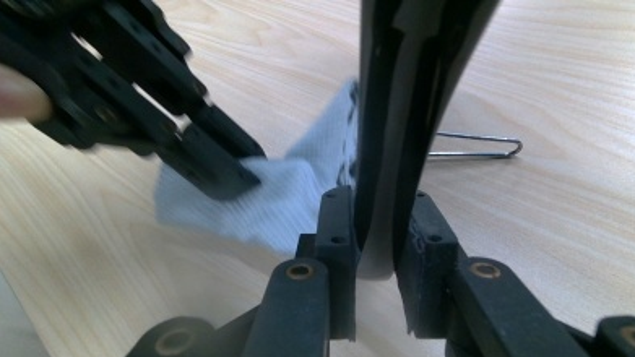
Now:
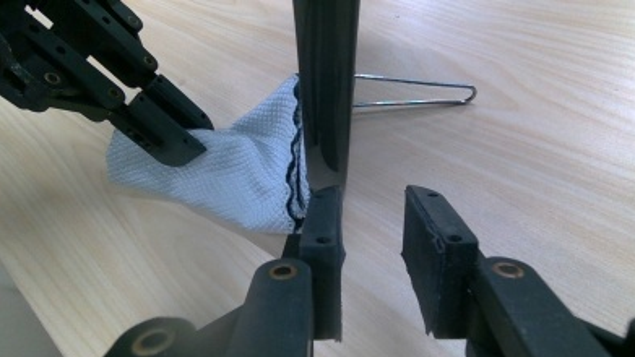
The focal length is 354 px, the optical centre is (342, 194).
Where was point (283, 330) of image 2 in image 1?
on the gripper
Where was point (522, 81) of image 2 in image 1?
[567, 127]
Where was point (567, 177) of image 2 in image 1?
[628, 235]
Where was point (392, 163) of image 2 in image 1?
hidden
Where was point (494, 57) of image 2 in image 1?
[534, 100]
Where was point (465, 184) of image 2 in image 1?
[515, 241]
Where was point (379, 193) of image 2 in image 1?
hidden
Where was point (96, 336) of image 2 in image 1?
out of view
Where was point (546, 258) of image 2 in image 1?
hidden
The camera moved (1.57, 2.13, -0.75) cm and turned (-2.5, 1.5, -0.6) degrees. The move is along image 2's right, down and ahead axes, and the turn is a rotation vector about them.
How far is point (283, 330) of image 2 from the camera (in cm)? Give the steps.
Match in image 1: it moves with the camera, so can't triangulate
Depth ≈ 5.5 cm
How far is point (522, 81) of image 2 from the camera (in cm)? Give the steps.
Match in image 1: (567, 127)
Lens distortion: small
With the camera's turn undone = (567, 127) rotated by (2.5, -1.5, 0.6) degrees = (557, 114)
Parallax in x = 557 − 522 = 35 px
Pixels from centre = 557 − 342 = 215 px
Depth = (focal length × move right − pixels from centre × move ahead) ÷ parallax = (354 × 1.57 − 215 × (-0.75)) ÷ 35 = (555.78 − (-161.25)) ÷ 35 = 717.03 ÷ 35 = 20.5 cm
